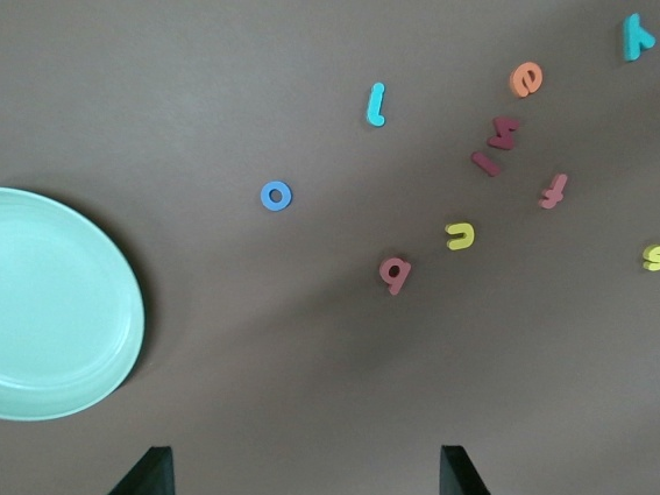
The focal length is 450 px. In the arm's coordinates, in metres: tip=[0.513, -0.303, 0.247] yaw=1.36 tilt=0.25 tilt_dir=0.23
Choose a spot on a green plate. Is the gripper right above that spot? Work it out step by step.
Green plate: pixel (51, 308)
Spot straight below the gripper: (293, 266)
Gap right in the image ≈ -0.210 m
Gap up in the image ≈ -0.023 m
Image right, in the arm's axes = (cos(yaw), sin(yaw)) = (cos(1.36), sin(1.36)) = (0.209, 0.978)
Image up, in the arm's axes = (-sin(yaw), cos(yaw)) = (-0.978, 0.209)
Move = gap right · image right + gap up · image up = -0.210 · (0.209, 0.978) + (-0.023) · (-0.978, 0.209) = (-0.021, -0.210) m
New position = tip + move = (0.513, -0.303) + (-0.021, -0.210) = (0.492, -0.513) m
Distance to move = √((-0.021)² + (-0.210)²) = 0.211 m
Lined up (within 0.02 m)? 0.211 ≥ 0.02, so no
